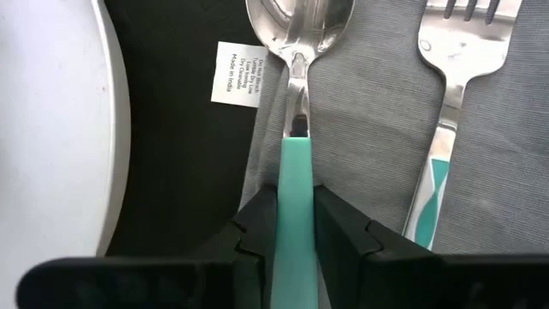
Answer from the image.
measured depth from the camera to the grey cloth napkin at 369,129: 10 cm
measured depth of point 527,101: 9 cm
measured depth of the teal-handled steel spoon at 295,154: 10 cm
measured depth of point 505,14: 9 cm
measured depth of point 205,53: 11 cm
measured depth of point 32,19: 11 cm
